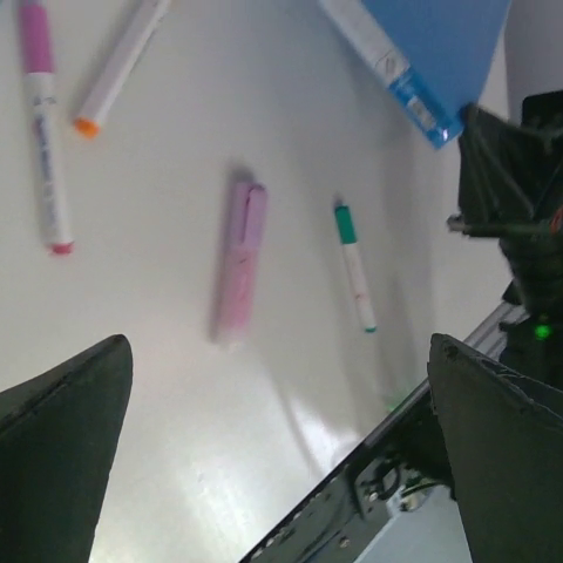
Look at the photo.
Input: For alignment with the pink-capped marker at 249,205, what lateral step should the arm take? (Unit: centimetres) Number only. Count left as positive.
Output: +2.1
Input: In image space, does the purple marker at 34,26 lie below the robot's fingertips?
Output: no
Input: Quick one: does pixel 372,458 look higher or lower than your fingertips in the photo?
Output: lower
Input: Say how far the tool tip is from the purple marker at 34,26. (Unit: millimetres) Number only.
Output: 207
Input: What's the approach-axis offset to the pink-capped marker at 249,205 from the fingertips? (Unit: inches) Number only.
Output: 6.8
